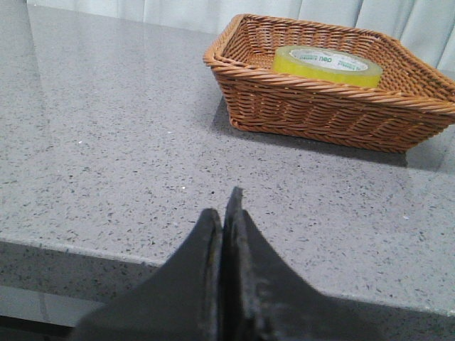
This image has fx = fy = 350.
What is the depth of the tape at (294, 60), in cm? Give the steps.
Physical span ≈ 10.6 cm
Edge pixels: (274, 55), (381, 74)
Span in pixels = √((381 - 274)² + (74 - 55)²) = 109 px
Depth = focal length · physical span / span in pixels = 350 · 10.6 / 109 = 34.0 cm
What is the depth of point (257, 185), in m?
0.261
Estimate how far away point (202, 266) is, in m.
0.073
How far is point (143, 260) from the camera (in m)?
0.186
